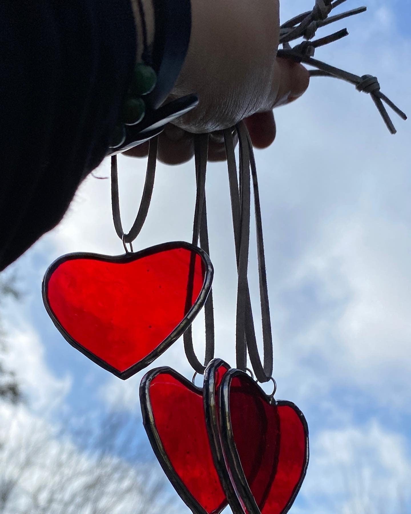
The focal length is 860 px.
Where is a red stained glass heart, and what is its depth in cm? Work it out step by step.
Location: (127, 302)
Edges: (53, 319), (210, 282)
Apparent span = sqrt((210 - 53)^2 + (319 - 282)^2) = 161 px
True span ≈ 7.3 cm
Distance from the camera = focal length * true span / apparent span = 860 * 7.3 / 161 = 39.0 cm
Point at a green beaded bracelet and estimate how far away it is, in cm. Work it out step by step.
Location: (133, 102)
Edges: (115, 147), (149, 66)
Apparent span = sqrt((149 - 115)^2 + (147 - 66)^2) = 88 px
True span ≈ 3.2 cm
Distance from the camera = focal length * true span / apparent span = 860 * 3.2 / 88 = 31.3 cm
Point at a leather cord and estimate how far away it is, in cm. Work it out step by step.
Location: (242, 269)
Edges: (238, 124), (259, 381)
Apparent span = sqrt((259 - 238)^2 + (381 - 124)^2) = 258 px
True span ≈ 12.1 cm
Distance from the camera = focal length * true span / apparent span = 860 * 12.1 / 258 = 40.3 cm
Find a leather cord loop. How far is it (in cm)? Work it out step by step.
Location: (203, 243)
Edges: (199, 372), (201, 134)
Apparent span = sqrt((201 - 199)^2 + (372 - 134)^2) = 238 px
True span ≈ 11.2 cm
Distance from the camera = focal length * true span / apparent span = 860 * 11.2 / 238 = 40.5 cm
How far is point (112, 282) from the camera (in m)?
0.392
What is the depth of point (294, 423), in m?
0.383
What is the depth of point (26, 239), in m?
0.300
